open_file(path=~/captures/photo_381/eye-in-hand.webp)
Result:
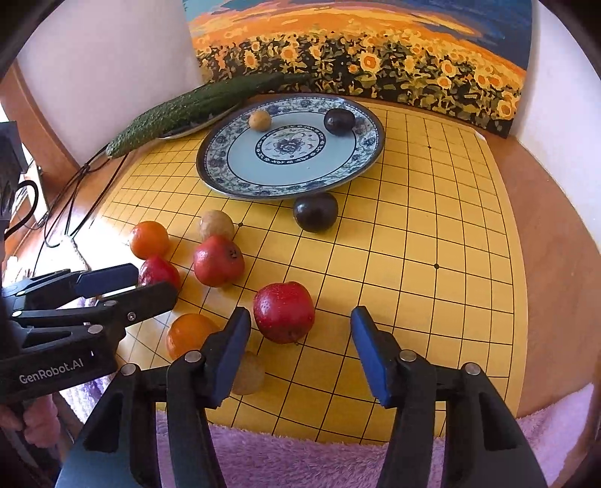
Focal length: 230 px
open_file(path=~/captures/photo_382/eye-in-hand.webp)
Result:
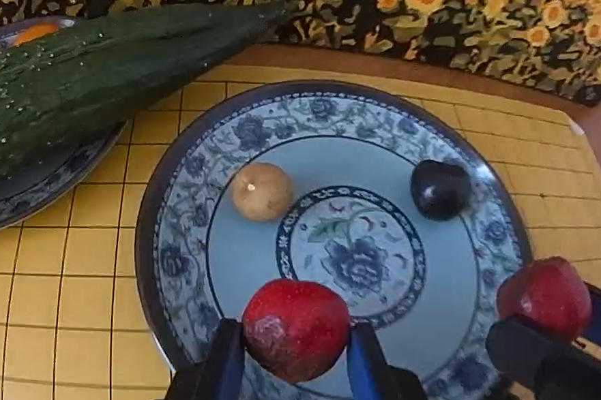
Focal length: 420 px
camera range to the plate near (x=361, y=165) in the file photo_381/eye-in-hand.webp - 16.2 cm.
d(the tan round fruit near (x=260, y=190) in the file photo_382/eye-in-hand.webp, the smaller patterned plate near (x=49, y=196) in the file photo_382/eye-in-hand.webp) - 8.7 cm.
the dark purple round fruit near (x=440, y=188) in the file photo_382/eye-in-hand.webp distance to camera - 17.7 cm.
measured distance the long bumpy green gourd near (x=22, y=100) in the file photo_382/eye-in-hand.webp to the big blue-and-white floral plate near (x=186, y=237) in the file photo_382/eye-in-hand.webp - 8.6 cm.
